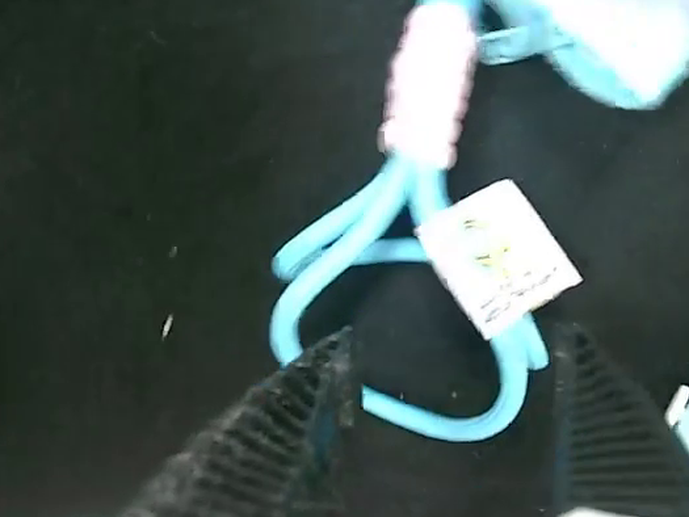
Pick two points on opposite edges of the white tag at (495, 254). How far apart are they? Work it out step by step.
Actual size ≈ 3.2 cm
Endpoints: (461, 201), (530, 309)
Size in pixels = sqrt((530 - 461)^2 + (309 - 201)^2) = 128 px
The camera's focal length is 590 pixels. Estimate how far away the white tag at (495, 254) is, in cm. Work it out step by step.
Distance = focal length * actual size / size in pixels = 590 * 3.2 / 128 = 14.8 cm
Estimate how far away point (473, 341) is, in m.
0.165
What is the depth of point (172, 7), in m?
0.142
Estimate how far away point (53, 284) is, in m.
0.157
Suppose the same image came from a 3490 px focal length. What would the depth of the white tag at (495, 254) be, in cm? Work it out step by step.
Distance = focal length * actual size / size in pixels = 3490 * 3.2 / 128 = 87.2 cm
